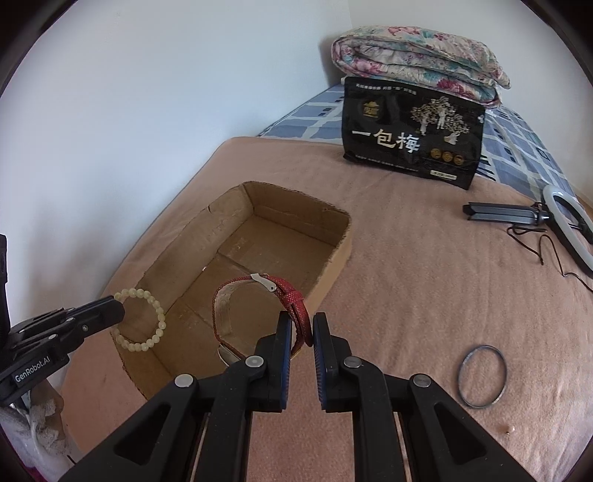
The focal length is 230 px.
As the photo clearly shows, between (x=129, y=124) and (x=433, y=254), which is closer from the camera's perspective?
(x=433, y=254)

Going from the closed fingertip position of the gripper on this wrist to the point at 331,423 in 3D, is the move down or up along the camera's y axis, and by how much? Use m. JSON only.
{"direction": "down", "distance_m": 0.114}

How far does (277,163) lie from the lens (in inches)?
15.95

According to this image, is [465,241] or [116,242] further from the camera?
[116,242]

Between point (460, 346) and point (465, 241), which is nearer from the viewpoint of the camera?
point (460, 346)

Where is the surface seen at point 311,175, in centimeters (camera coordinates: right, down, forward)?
(2.2, -13.8, 36.8)

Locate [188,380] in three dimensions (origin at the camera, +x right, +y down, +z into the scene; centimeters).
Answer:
(-3.9, 4.3, 6.4)

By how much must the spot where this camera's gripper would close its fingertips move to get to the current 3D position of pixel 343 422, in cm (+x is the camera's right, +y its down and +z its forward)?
(3.9, 11.3, 3.4)

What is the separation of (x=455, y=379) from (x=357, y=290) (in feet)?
0.479

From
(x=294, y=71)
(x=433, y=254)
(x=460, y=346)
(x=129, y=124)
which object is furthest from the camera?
(x=294, y=71)

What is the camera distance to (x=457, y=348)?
17.8cm

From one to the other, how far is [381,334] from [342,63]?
97.5cm

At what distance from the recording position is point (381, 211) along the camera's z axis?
299mm

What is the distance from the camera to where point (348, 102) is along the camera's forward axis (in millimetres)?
300

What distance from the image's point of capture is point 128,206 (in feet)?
1.088

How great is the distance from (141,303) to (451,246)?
0.392 metres

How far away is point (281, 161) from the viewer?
406 millimetres

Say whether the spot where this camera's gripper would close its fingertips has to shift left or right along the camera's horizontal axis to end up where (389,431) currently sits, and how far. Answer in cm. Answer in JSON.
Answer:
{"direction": "right", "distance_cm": 2.3}

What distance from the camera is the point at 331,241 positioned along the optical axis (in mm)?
270

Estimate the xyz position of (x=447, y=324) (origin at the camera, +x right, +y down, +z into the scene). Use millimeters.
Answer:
(156, 70, 196)

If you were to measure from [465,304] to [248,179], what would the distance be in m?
0.393

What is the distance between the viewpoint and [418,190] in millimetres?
313

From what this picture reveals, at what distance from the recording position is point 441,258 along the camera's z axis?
0.241 metres

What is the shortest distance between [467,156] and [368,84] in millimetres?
191

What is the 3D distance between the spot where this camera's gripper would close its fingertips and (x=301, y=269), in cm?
13.4

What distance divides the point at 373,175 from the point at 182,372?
391 millimetres

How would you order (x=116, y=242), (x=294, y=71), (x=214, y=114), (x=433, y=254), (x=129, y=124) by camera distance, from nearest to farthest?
(x=433, y=254), (x=129, y=124), (x=116, y=242), (x=214, y=114), (x=294, y=71)
